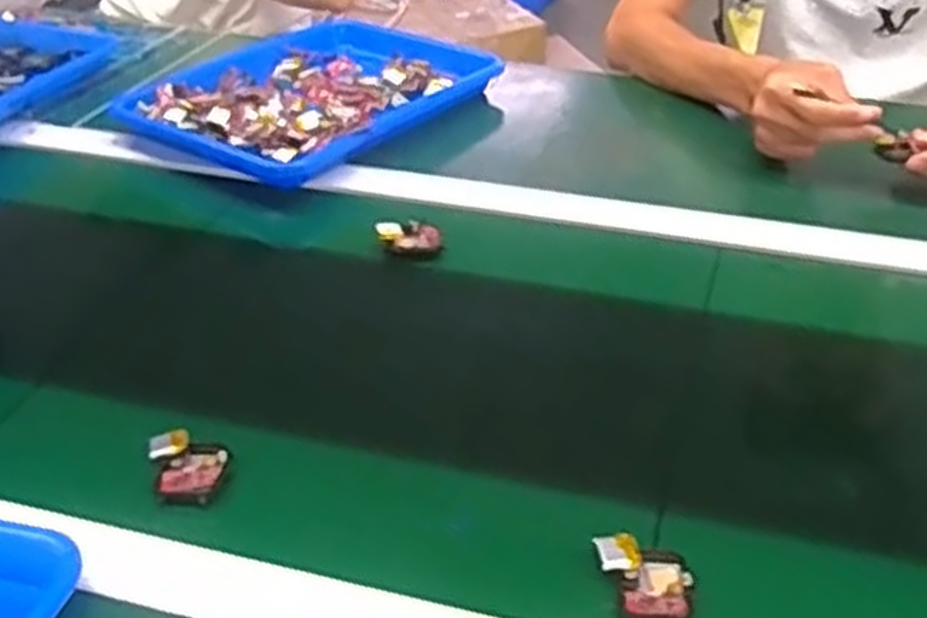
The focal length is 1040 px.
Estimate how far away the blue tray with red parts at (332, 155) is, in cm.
104.5
